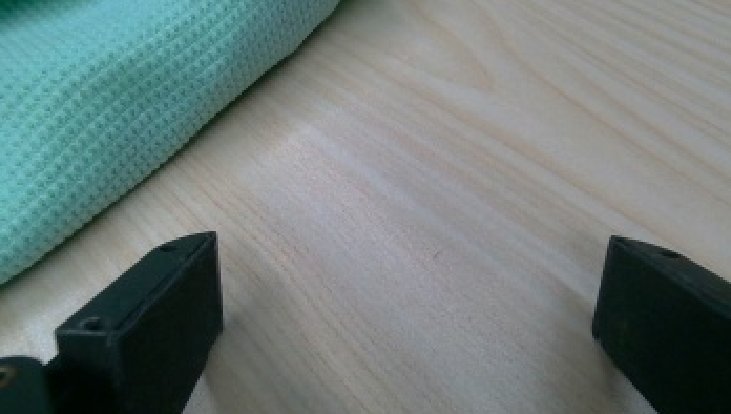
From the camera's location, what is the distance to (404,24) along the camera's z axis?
152 mm

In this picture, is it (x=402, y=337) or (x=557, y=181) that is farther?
(x=557, y=181)

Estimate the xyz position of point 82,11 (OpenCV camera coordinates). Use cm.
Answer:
(-7.9, -5.4, 12.8)

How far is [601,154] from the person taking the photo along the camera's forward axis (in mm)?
127

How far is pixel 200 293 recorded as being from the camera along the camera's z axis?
7.5 cm

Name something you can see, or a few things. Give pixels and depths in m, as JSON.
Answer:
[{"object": "green cloth", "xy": [47, 118], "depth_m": 0.105}]

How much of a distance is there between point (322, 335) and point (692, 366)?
6.8 cm

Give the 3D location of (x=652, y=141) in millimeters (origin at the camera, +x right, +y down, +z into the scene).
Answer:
(81, -18, 129)

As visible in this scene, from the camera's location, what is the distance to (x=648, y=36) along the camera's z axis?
15.1 centimetres

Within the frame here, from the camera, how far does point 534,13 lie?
0.512 feet

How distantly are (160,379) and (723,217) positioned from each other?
13.5cm

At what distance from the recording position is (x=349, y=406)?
0.094m

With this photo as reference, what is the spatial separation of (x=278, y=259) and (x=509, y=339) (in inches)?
2.22

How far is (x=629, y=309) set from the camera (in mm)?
78

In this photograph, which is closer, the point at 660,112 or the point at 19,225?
the point at 19,225

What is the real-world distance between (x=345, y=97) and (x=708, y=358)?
105mm

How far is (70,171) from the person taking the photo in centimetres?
10.7

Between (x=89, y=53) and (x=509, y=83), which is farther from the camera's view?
(x=509, y=83)
